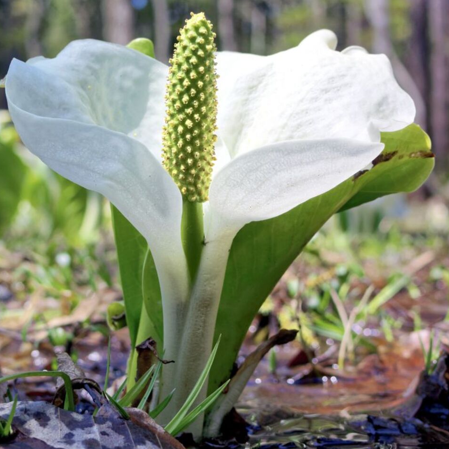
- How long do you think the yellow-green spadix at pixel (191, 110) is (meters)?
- 0.075 meters.
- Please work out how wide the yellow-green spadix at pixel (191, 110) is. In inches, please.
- Somewhere near 0.8 inches.
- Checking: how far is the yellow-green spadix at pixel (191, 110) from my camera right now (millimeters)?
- 389 millimeters, roughly.
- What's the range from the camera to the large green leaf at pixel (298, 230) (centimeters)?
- Approximately 41.5 centimeters.
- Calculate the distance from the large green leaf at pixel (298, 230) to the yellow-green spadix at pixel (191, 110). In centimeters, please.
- They're about 7.2 centimeters apart.
